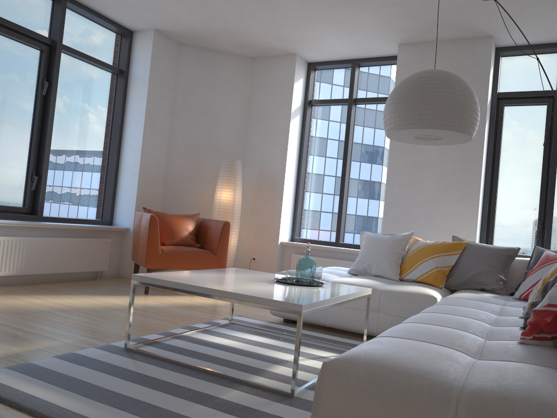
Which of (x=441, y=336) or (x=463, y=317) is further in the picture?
(x=463, y=317)

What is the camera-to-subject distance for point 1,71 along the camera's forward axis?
4.68 meters

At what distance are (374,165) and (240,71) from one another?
2.17 m

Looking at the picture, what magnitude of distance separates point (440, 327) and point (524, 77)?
4.26m

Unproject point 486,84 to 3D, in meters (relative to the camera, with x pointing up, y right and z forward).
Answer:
(1.30, 2.18, 5.06)

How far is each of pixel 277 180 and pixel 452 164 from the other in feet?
6.97

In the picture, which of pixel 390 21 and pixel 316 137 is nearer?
pixel 390 21

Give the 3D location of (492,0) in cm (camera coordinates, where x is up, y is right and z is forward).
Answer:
(188, 192, 434)

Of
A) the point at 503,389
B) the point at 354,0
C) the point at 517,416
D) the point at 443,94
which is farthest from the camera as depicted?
the point at 354,0

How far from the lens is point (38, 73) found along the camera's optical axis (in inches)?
197

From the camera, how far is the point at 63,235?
5.05 metres

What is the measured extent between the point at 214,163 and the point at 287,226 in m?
1.26

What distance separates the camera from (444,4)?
450 cm

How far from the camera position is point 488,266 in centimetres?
385

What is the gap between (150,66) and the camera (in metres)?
5.77

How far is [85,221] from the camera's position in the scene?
18.1ft

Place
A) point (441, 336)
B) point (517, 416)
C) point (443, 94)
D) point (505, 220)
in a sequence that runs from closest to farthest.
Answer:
point (517, 416) < point (441, 336) < point (443, 94) < point (505, 220)

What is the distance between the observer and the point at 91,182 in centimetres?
570

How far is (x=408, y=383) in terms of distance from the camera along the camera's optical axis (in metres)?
1.36

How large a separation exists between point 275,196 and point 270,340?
304 cm

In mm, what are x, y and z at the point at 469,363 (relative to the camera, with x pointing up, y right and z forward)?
(-501, 617, 1560)

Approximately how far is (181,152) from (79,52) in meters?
1.62

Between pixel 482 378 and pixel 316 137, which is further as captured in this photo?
pixel 316 137
